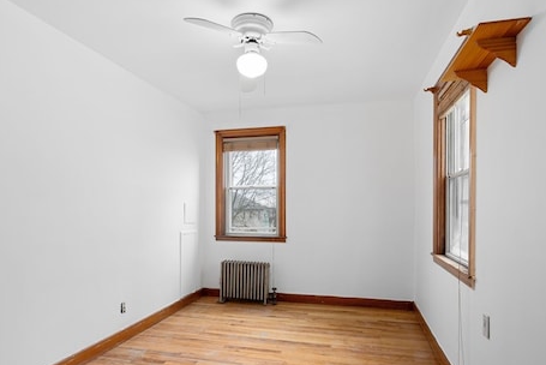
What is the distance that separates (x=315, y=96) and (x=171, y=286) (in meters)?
2.83

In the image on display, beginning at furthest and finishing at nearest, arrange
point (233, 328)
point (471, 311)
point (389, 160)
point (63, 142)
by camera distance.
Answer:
point (389, 160), point (233, 328), point (63, 142), point (471, 311)

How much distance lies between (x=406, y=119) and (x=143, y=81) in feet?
10.1

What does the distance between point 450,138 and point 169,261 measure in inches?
127

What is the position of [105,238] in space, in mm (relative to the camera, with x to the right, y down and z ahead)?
(-1477, 497, 3227)

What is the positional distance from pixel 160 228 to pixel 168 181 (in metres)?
0.56

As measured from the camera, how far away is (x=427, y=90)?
3.30 m

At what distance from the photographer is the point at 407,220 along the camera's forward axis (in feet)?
14.9

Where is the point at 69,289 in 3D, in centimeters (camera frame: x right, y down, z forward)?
(-157, 83, 281)

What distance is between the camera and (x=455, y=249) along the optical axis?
9.97 feet

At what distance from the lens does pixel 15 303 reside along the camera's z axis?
2.36m

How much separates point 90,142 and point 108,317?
60.8 inches

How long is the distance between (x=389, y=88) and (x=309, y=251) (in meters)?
2.22

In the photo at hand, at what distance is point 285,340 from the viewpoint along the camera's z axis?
3.43 m

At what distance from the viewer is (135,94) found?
147 inches

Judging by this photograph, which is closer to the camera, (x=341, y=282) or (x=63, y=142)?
(x=63, y=142)

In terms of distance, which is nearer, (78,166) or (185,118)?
(78,166)

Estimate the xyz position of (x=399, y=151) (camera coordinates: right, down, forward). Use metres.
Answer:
(1.57, -0.37, 4.59)

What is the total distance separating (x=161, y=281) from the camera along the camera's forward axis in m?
4.10

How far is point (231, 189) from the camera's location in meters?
5.24

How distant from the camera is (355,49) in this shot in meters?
3.12

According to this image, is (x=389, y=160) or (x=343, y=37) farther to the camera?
(x=389, y=160)

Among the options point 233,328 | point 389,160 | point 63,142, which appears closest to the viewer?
point 63,142
